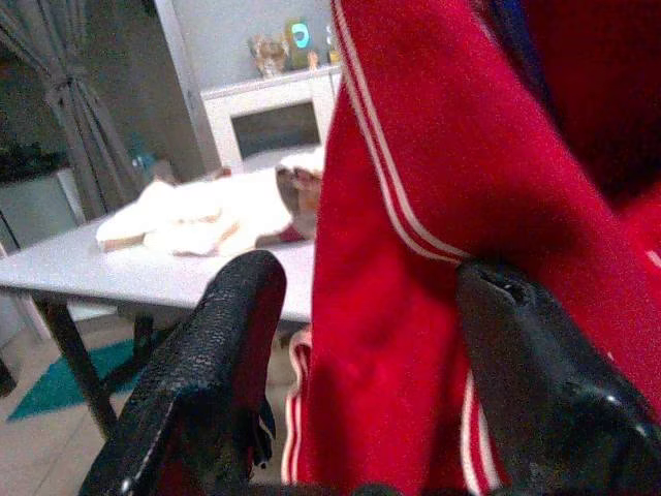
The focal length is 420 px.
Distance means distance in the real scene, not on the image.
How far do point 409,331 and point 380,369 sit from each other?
0.015m

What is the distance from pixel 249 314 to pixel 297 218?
1.214 feet

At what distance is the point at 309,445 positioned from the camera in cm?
12.7

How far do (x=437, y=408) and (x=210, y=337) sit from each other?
0.073 meters

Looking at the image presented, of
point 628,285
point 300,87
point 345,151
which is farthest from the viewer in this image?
point 300,87

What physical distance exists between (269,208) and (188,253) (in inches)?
4.17

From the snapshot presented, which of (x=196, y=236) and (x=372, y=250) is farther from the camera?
(x=196, y=236)

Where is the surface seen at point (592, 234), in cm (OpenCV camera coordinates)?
(4.8, -0.3, 7.7)

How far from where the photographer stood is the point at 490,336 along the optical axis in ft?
0.258

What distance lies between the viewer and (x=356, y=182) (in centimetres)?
11.7

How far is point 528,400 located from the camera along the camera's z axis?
0.066 m

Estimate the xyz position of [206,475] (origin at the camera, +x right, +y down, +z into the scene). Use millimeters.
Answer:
(-18, 33, 60)

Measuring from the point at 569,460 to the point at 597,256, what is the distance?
0.039 meters

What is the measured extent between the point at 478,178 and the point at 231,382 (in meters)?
0.059

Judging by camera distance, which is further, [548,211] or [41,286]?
[41,286]

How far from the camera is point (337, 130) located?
11.5 cm

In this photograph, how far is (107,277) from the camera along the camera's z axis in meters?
0.437

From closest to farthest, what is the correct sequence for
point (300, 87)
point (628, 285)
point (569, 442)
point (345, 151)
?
point (569, 442) → point (628, 285) → point (345, 151) → point (300, 87)

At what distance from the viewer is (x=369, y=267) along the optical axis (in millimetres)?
122

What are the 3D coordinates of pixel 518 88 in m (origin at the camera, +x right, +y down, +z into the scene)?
(0.035, -0.030, 0.078)

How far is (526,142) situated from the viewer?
0.252 feet

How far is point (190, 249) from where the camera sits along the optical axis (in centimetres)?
44.5
